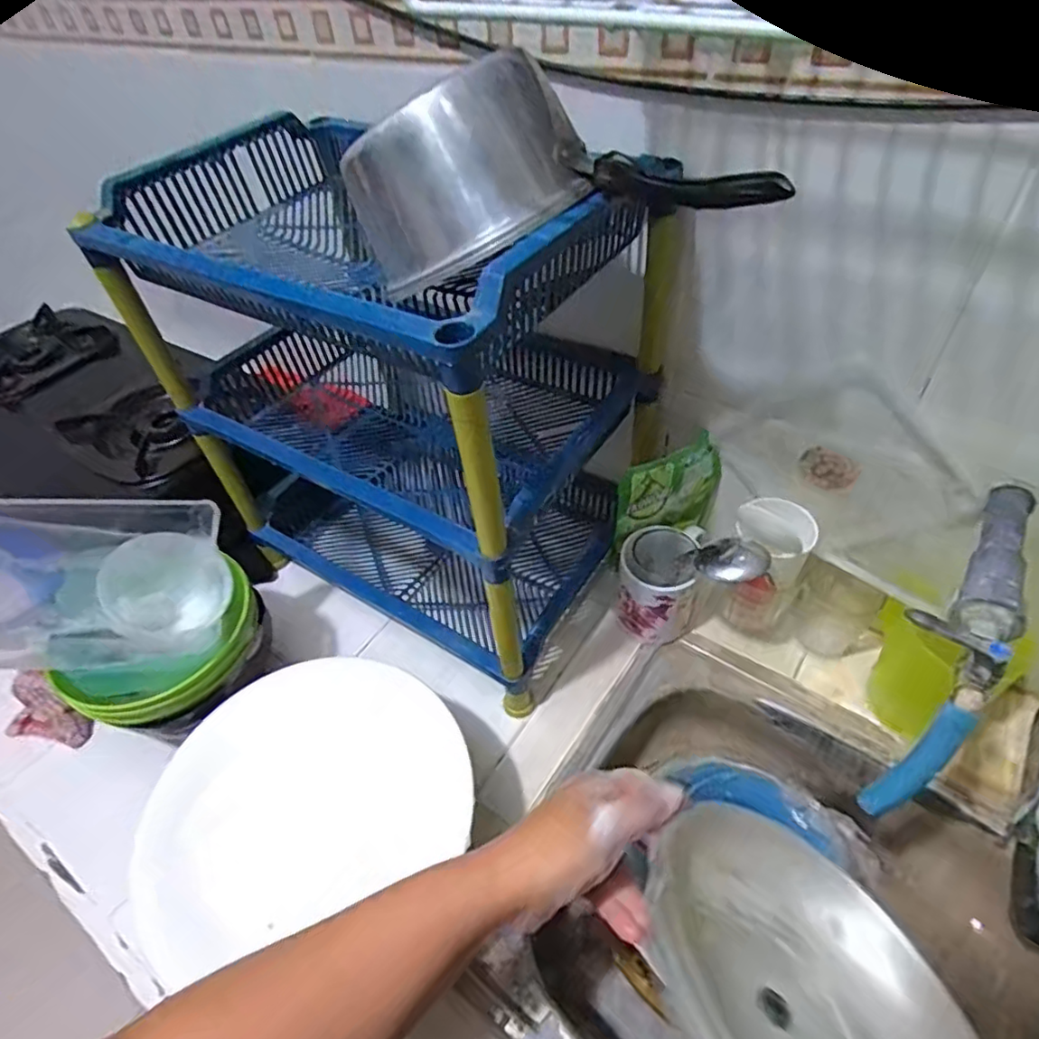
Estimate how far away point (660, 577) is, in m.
0.608
